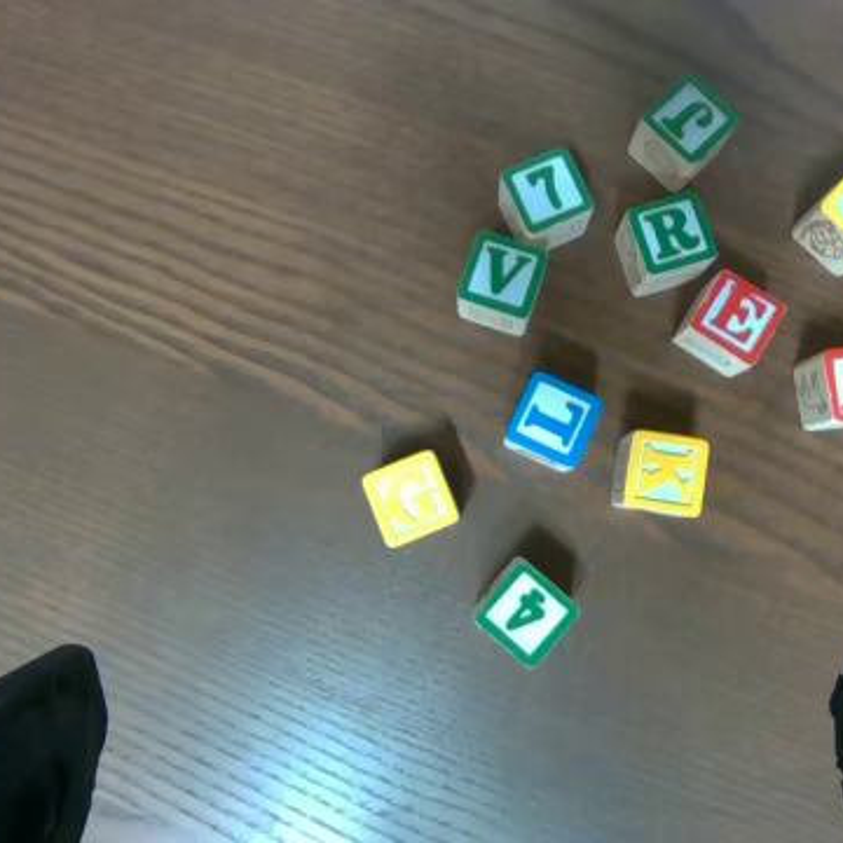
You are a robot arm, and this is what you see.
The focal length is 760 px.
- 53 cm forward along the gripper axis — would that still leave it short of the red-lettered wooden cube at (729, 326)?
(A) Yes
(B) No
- (B)
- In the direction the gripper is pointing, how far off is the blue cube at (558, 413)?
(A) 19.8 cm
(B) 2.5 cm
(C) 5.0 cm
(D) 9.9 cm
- (A)
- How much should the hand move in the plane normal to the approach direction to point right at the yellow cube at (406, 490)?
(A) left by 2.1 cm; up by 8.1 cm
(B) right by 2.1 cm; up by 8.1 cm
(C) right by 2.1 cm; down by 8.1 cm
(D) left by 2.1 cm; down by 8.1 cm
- (D)
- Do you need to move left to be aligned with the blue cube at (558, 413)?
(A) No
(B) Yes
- (A)
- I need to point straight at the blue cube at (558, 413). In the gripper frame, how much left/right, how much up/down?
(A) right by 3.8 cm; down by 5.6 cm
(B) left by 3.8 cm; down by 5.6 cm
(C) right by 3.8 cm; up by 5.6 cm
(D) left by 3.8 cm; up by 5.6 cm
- (A)
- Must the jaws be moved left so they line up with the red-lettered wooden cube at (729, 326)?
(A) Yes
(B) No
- (B)
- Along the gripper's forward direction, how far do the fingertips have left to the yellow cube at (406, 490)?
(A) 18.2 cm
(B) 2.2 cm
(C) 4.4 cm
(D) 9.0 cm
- (A)
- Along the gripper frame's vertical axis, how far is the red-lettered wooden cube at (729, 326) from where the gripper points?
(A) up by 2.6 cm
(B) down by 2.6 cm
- (B)
